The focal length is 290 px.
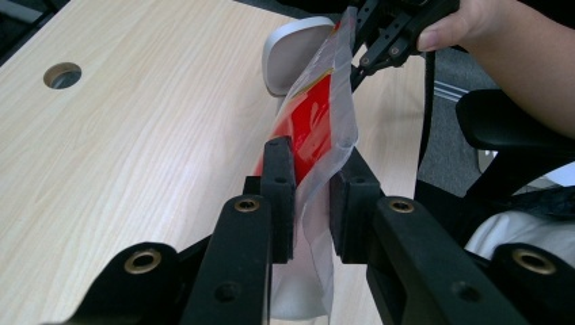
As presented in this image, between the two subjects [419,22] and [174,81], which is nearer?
[419,22]

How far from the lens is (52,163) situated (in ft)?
1.164

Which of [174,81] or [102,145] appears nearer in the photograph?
[102,145]

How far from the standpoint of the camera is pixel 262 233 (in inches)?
2.62

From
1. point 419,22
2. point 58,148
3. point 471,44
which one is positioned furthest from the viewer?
point 58,148

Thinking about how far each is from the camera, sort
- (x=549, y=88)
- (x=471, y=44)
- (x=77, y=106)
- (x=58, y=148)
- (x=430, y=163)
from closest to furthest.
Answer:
(x=471, y=44) → (x=549, y=88) → (x=58, y=148) → (x=77, y=106) → (x=430, y=163)

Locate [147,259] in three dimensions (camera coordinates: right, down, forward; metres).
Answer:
(-0.030, 0.021, 0.062)

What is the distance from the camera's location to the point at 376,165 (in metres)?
0.397

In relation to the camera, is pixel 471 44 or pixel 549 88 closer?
pixel 471 44

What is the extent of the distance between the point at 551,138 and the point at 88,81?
2.032 ft

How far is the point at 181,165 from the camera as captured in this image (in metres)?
0.369

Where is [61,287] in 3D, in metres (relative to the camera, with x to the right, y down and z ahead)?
(-0.229, 0.129, 0.298)

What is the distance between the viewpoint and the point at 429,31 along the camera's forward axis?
232mm

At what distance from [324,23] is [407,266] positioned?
8.93 inches

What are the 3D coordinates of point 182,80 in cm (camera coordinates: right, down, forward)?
(-15.1, -11.9, 42.8)

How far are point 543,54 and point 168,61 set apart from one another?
0.465 meters

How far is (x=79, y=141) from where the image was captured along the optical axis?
1.215ft

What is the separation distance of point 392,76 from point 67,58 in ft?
1.623

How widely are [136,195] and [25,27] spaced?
148.1cm

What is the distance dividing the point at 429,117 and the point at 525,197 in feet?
0.581

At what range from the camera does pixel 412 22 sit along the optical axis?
0.749ft

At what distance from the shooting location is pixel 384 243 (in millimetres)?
72

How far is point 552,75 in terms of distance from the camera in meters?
0.309
